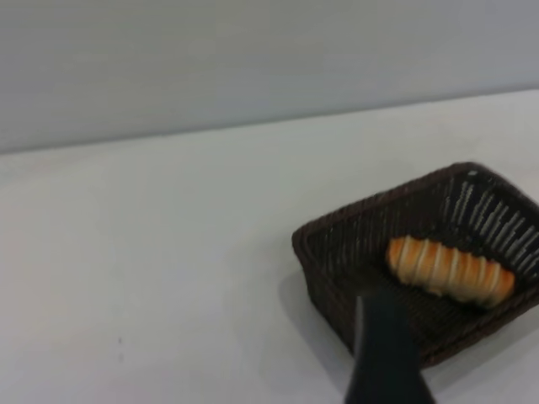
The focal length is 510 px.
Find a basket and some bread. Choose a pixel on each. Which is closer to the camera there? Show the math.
Basket: pixel (324, 295), depth ≈ 54.4 cm
Bread: pixel (450, 271), depth ≈ 60.3 cm
Depths: 54.4 < 60.3
Answer: basket
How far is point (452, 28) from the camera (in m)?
0.800
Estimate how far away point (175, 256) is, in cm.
66.4
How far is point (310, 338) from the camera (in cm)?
58.7
